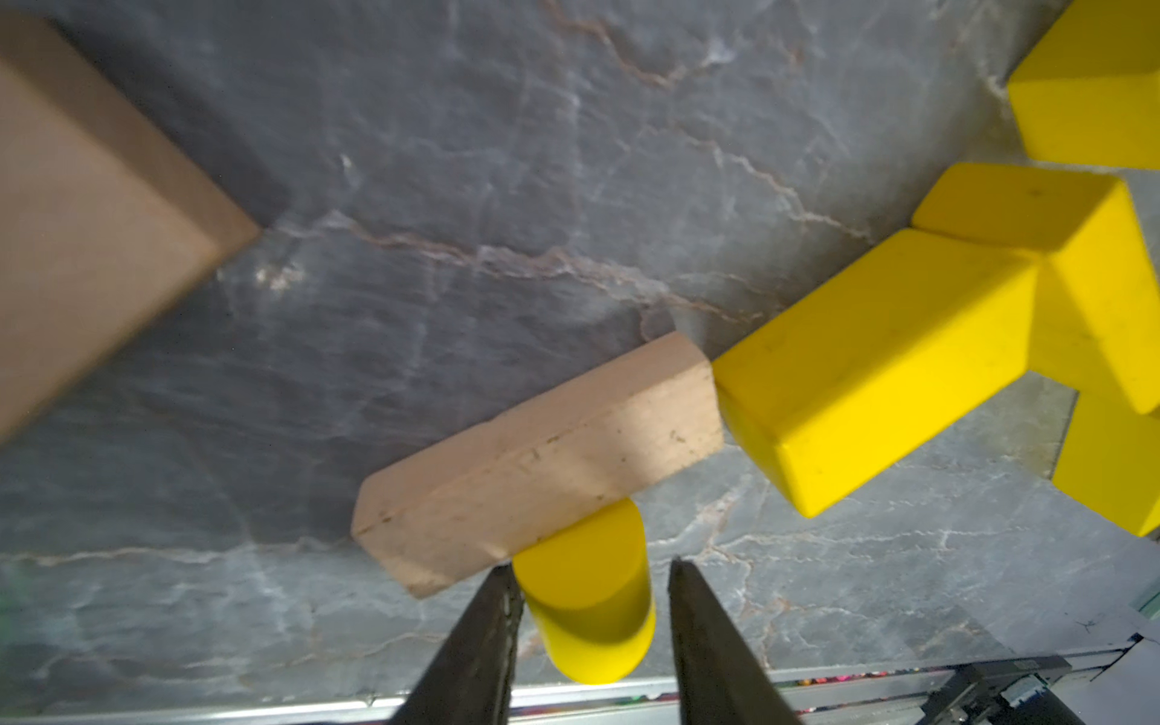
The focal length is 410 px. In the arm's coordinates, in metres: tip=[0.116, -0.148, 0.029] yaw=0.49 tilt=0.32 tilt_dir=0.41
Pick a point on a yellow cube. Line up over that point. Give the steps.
Yellow cube: pixel (900, 345)
Where the gripper would land: (563, 522)
Error right in the picture ≈ 0.060 m
Error up in the picture ≈ 0.054 m
Picture right, in the arm's axes = (cos(yaw), sin(yaw)) = (cos(0.49), sin(0.49)) = (0.882, 0.471)
Picture up, in the arm's axes = (-sin(yaw), cos(yaw)) = (-0.471, 0.882)
Move = error right × picture right + error up × picture up = 0.060 × (0.882, 0.471) + 0.054 × (-0.471, 0.882) = (0.027, 0.076) m
Target = tip + move = (0.116, -0.148) + (0.027, 0.076) = (0.143, -0.072) m
Distance to move = √(0.027² + 0.076²) = 0.081 m
Lined up already (within 0.02 m)? 0.081 ≥ 0.02, so no
